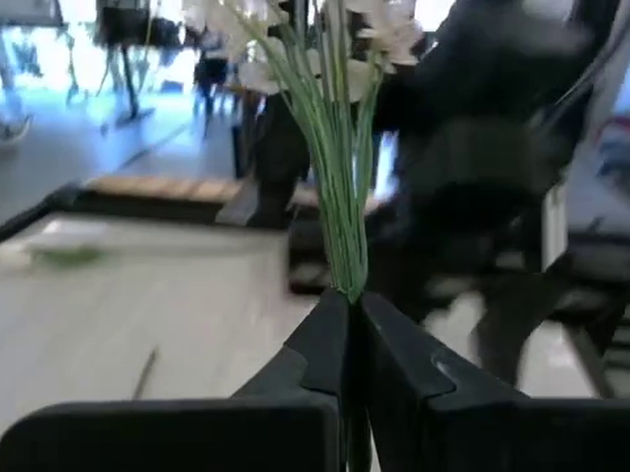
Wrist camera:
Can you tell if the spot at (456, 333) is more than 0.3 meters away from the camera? Yes.
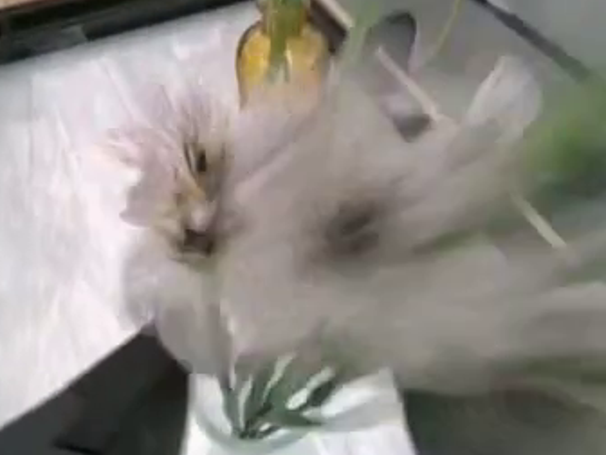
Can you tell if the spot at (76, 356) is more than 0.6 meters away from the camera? No.
